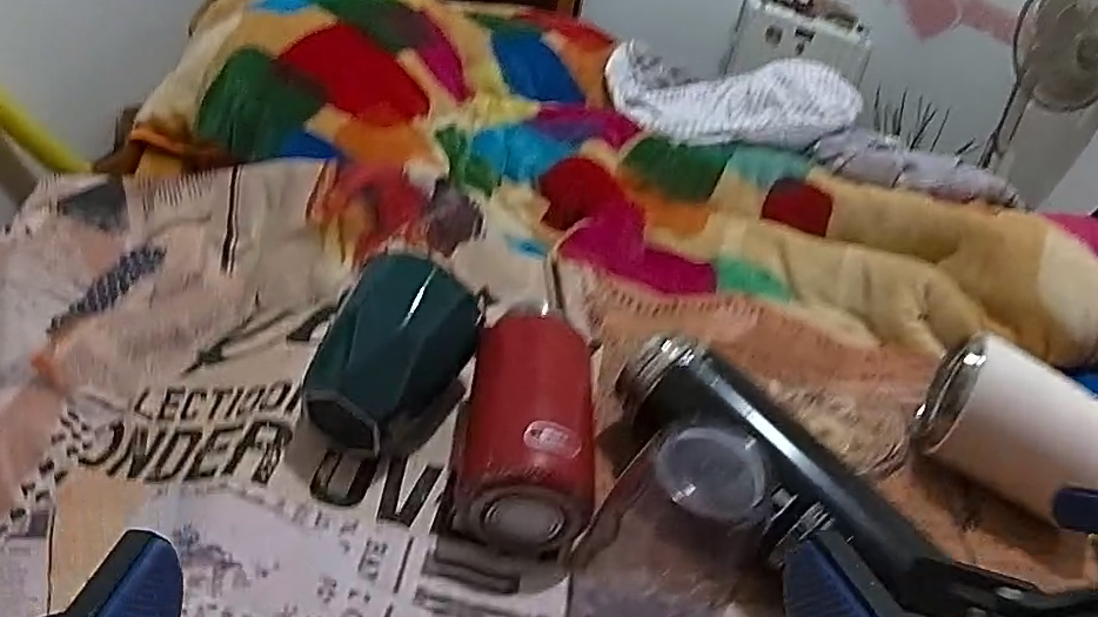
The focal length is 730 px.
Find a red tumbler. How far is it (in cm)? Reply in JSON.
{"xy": [527, 441], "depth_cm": 29.4}
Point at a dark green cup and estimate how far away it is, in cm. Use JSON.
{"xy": [383, 359], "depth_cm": 33.0}
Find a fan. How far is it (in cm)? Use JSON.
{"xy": [1071, 41], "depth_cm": 124.4}
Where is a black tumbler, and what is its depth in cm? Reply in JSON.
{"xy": [718, 400], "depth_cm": 31.5}
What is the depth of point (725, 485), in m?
0.255
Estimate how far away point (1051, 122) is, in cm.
165.0
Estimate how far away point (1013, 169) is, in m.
1.852
